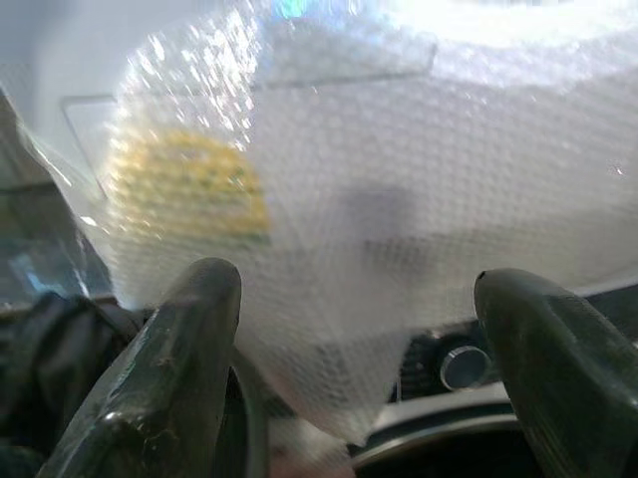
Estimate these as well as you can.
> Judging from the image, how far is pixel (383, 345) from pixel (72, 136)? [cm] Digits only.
23.6
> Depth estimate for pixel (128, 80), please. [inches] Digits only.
6.5
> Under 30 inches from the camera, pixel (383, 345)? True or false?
True
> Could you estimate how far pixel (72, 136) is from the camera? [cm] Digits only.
18.1
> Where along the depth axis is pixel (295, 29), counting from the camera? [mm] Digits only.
159
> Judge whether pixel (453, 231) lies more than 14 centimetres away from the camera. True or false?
True
